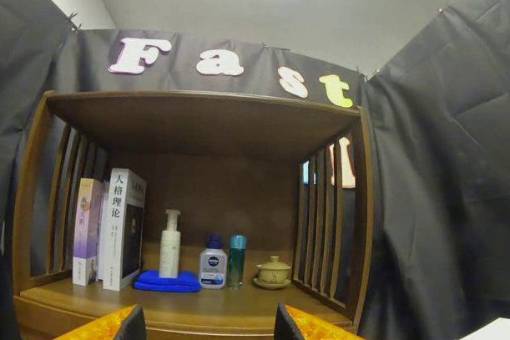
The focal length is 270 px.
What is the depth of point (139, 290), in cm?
50.4
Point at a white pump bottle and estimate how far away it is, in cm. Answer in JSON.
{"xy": [172, 236], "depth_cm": 59.5}
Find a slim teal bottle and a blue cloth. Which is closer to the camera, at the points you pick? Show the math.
Slim teal bottle: at (234, 266), depth ≈ 60.5 cm
Blue cloth: at (149, 282), depth ≈ 51.6 cm
Depths: 51.6 < 60.5
Closer: blue cloth
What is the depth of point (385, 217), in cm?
101.3
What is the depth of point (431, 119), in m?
0.94
